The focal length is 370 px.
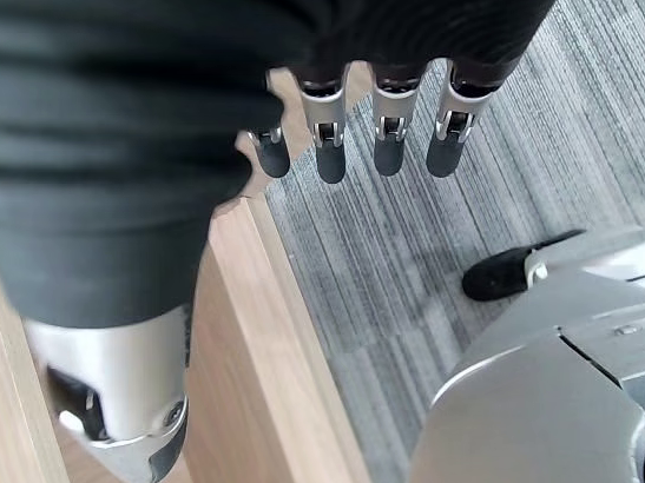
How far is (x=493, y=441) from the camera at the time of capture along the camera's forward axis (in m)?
0.084

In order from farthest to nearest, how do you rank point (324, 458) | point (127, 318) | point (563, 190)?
point (324, 458) → point (563, 190) → point (127, 318)

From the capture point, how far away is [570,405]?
8.2 cm

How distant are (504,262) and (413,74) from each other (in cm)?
50.2

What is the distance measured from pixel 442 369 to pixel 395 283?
162 mm

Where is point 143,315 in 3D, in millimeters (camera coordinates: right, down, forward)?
(-30, 12, 61)

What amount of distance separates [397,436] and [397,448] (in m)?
0.021

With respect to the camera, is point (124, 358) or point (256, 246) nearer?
point (124, 358)

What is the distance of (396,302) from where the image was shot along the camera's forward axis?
65.0cm

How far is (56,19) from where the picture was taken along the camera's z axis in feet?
0.124

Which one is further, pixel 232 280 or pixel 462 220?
pixel 232 280

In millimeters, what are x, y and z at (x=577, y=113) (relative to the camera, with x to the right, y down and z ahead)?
(360, -180, 546)

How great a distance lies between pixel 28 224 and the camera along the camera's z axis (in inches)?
1.85

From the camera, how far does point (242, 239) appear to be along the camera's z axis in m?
0.699

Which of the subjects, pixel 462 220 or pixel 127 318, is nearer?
pixel 127 318

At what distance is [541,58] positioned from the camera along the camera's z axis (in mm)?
563

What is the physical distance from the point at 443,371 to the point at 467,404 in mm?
566

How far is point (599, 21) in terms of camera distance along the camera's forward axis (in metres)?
0.537

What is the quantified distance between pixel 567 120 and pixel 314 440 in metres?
0.647

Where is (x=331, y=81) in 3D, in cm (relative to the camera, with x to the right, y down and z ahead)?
(0.3, -5.2, 12.3)

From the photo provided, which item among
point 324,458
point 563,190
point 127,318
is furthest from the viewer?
point 324,458

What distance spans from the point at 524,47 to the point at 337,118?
0.235ft

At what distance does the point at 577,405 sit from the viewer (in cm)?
8.1
